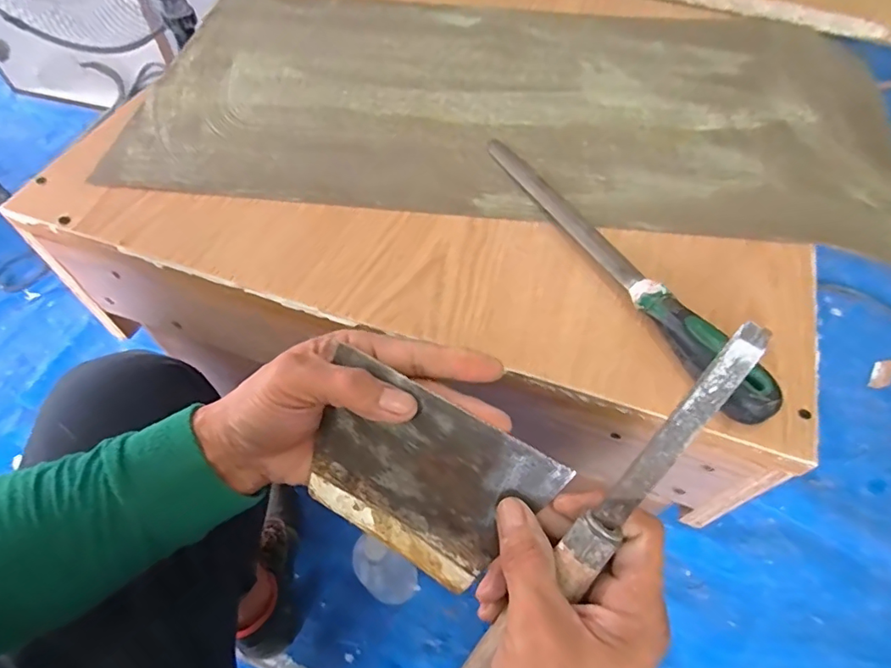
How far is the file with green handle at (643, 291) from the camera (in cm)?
36.4
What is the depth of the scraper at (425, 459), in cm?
29.6
